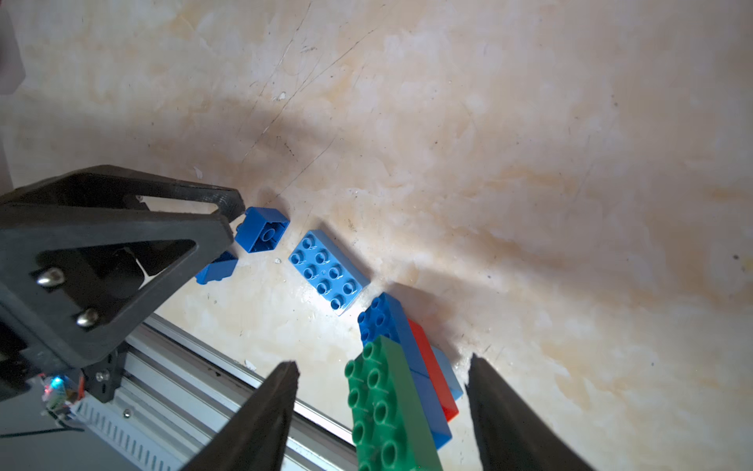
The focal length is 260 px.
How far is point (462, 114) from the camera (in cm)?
20.2
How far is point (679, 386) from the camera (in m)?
0.168
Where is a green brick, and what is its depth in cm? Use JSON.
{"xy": [393, 440], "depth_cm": 11.6}
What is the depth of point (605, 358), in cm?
17.9
